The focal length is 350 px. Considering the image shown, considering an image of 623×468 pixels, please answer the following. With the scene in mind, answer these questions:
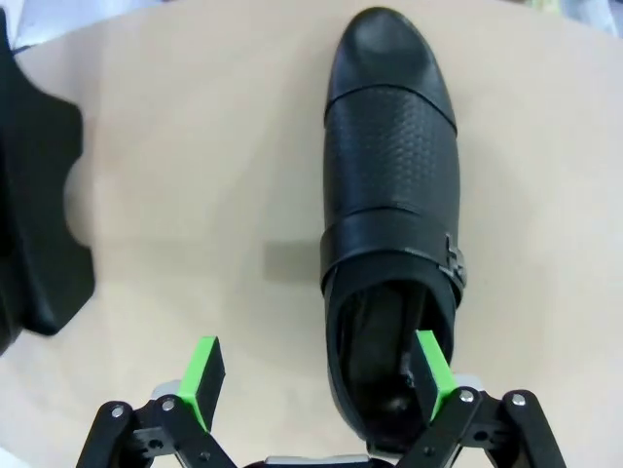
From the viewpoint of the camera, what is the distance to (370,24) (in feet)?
0.637

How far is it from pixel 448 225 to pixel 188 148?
18.6 cm

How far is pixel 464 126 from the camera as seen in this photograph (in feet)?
0.729

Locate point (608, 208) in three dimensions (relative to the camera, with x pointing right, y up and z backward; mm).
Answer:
(250, 28, -219)

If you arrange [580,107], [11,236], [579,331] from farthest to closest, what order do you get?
1. [579,331]
2. [580,107]
3. [11,236]

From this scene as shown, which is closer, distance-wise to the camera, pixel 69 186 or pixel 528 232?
pixel 528 232

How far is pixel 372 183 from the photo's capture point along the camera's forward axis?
171mm

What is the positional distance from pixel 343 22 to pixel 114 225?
0.238 meters

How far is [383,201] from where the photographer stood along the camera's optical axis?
167mm

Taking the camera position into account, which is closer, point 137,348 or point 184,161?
point 184,161

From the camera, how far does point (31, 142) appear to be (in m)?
0.187

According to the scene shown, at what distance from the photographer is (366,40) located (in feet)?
0.629

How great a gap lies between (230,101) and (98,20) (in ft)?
0.531

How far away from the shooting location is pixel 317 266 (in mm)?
251

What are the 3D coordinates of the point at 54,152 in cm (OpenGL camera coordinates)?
(-19.7, 6.8, -21.5)

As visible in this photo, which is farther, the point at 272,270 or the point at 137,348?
the point at 137,348

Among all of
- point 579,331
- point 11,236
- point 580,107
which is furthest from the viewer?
point 579,331

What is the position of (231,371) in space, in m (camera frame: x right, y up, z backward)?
(-0.067, -0.109, -0.276)

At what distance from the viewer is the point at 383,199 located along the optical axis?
0.548 ft

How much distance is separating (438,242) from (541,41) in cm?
19.9

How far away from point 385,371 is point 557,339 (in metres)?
0.190

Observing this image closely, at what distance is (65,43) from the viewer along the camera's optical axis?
9.19 inches

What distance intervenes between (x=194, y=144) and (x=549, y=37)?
292 millimetres
